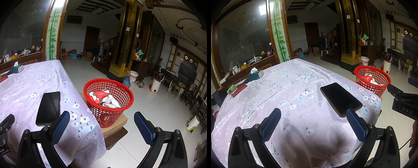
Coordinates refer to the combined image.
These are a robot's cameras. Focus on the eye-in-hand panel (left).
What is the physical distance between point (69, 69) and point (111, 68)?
4.700 ft

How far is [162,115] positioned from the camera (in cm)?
132.1

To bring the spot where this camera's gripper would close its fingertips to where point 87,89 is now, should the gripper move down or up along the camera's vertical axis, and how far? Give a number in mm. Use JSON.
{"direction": "up", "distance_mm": 34}

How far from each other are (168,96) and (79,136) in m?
3.17

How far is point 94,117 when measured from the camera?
232mm

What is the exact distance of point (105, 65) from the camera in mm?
2679

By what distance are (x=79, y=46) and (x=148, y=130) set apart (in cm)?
501.3

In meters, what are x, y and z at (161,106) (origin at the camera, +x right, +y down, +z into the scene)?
(1.516, 0.437, 1.603)

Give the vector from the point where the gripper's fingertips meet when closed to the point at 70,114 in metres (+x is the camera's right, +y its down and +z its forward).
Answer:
(-0.094, 0.039, 0.083)

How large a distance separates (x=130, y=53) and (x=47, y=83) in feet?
6.63

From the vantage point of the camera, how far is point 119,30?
160.1 cm

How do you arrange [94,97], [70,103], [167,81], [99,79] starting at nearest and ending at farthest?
[70,103]
[94,97]
[99,79]
[167,81]

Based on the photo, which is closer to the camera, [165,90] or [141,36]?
[141,36]

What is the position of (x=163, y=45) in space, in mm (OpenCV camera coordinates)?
(3540, -2515, 3069)

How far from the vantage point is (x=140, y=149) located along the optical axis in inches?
28.24

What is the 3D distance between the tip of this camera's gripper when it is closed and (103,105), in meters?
0.19

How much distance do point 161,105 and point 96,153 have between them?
208.8 centimetres

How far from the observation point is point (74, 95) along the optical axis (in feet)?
0.96

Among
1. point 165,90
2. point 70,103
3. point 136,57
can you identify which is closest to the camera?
point 70,103

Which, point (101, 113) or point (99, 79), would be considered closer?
point (101, 113)

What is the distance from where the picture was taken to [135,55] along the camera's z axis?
1.89 m

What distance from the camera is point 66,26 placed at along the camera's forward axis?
3.02 m

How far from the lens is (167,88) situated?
109.77 inches

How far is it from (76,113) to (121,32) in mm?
2135

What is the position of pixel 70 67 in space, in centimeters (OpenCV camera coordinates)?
(-118.8, -78.8, 268.2)

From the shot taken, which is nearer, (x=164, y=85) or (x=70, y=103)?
(x=70, y=103)

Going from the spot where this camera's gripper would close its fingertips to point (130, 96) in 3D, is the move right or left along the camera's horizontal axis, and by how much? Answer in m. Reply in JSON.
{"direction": "right", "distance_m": 0.120}
